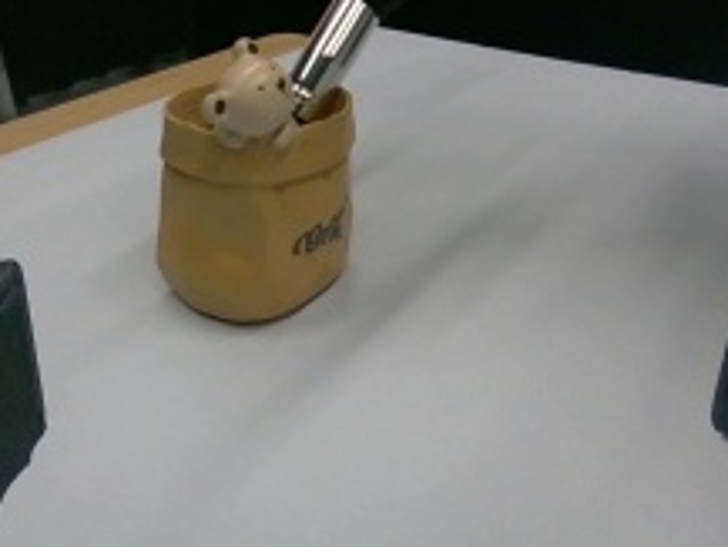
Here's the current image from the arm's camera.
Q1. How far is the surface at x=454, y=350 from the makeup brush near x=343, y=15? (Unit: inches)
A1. About 5.6 inches.

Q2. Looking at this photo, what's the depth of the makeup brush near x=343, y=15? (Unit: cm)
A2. About 30.4 centimetres.

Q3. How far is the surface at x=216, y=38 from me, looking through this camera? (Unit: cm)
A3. About 149.4 centimetres.

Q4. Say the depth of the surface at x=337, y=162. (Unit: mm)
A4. About 286 millimetres.

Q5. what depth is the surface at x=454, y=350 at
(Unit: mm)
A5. About 284 millimetres.

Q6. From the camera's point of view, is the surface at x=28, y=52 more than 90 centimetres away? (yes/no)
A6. Yes.

